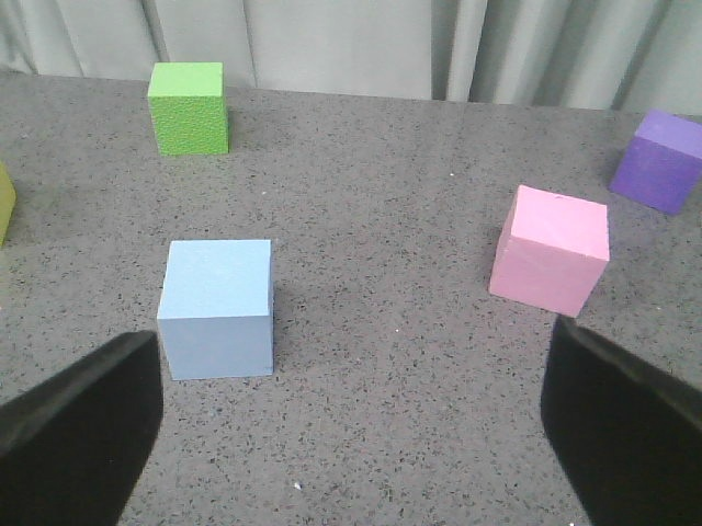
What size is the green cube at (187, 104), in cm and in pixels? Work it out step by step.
True span ≈ 8.4 cm
Endpoints: (185, 62), (190, 154)
Span in pixels = √((190 - 185)² + (154 - 62)²) = 92 px
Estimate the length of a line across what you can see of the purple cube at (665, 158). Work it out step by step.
True span ≈ 7.9 cm
Endpoints: (644, 203), (683, 120)
Span in pixels = √((683 - 644)² + (203 - 120)²) = 92 px
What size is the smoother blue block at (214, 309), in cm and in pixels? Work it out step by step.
True span ≈ 8.3 cm
Endpoints: (214, 240), (214, 377)
Span in pixels = 377 - 240 = 137 px
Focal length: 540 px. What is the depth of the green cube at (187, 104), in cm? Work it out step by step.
Depth = focal length · true span / span in pixels = 540 · 8.4 / 92 = 49.3 cm
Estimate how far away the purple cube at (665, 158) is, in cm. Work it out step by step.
Depth = focal length · true span / span in pixels = 540 · 7.9 / 92 = 46.4 cm
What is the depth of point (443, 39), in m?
0.581
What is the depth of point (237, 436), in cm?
30.6
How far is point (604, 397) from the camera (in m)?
0.082
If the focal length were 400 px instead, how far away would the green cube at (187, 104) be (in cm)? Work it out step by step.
Depth = focal length · true span / span in pixels = 400 · 8.4 / 92 = 36.5 cm
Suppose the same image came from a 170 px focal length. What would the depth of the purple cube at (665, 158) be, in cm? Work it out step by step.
Depth = focal length · true span / span in pixels = 170 · 7.9 / 92 = 14.6 cm
